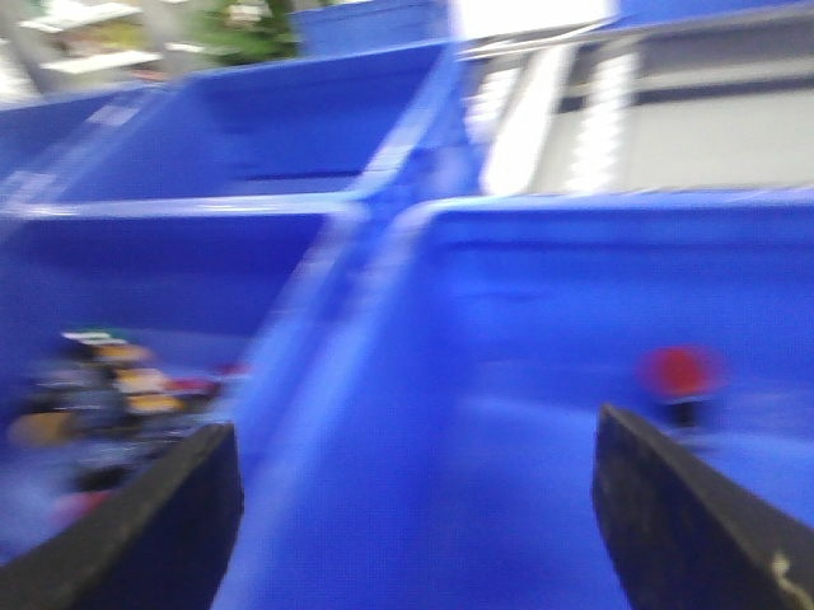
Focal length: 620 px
Prompt: To center the gripper's aim on the blue crate at 425,483, which vertical direction in the camera picture?
Response: It's down.

Prompt: left or right to line up w/ the blue crate at 425,483?
Response: From what I can see, right.

Prompt: Along the direction of approach, how far does the blue crate at 425,483 lie ahead of the tips? (Unit: cm)
Response: About 25.3 cm.

